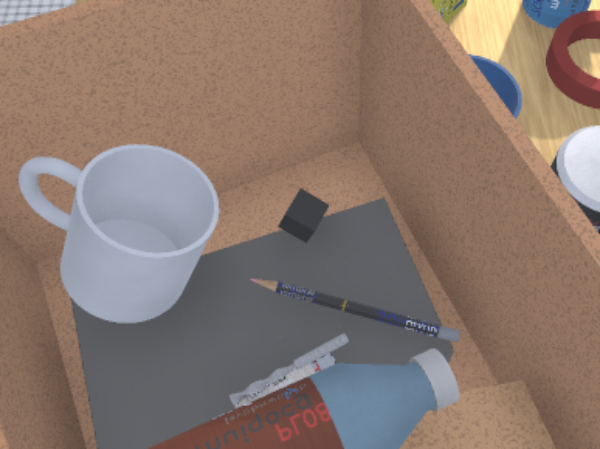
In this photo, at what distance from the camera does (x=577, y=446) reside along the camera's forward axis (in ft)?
1.254

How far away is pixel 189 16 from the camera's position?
402 millimetres

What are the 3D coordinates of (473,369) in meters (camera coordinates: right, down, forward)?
(0.129, 0.108, 0.483)

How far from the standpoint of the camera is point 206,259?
0.477 metres

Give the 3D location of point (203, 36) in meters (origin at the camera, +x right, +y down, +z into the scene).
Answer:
(-0.059, -0.117, 0.419)

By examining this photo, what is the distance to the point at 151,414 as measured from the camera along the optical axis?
428mm

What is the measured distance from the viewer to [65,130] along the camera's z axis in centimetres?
44.2

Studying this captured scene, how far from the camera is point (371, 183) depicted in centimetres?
56.5

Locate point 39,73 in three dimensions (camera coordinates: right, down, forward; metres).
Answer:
(-0.148, -0.087, 0.397)

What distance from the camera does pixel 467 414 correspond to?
0.378 meters

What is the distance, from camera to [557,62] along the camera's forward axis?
592 millimetres

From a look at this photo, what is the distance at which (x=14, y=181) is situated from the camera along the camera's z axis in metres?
0.463
